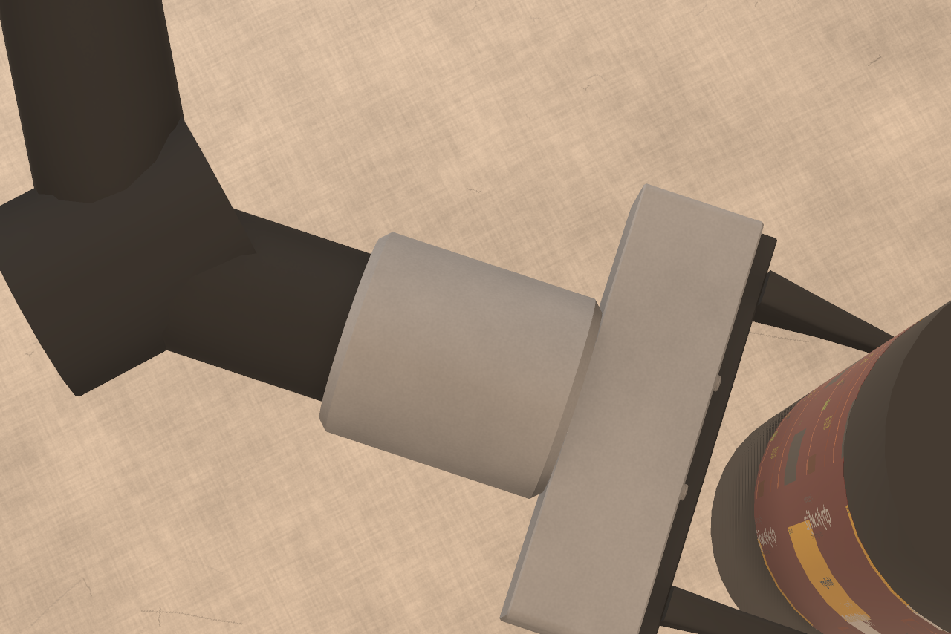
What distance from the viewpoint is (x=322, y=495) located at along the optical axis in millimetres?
910

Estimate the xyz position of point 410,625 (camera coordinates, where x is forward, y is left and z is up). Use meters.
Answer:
(0.897, 0.028, -0.135)

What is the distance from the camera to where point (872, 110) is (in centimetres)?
94.9

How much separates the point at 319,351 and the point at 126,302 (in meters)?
0.057

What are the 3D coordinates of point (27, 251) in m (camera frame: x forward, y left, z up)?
(0.587, 0.128, 0.019)

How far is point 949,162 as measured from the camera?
37.13 inches

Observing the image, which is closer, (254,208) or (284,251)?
(284,251)

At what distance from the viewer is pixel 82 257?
58.7 cm

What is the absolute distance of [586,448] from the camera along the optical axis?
59.9cm

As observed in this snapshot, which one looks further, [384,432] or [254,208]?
[254,208]

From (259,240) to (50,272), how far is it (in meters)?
0.061

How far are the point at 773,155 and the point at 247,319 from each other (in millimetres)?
410

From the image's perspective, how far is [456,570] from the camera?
0.902m

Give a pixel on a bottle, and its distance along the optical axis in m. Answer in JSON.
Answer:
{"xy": [848, 498], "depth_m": 0.498}

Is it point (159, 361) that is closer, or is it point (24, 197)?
point (24, 197)

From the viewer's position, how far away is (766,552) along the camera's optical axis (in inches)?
23.86

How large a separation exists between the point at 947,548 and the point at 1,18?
31.5cm

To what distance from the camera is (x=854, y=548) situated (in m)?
0.507
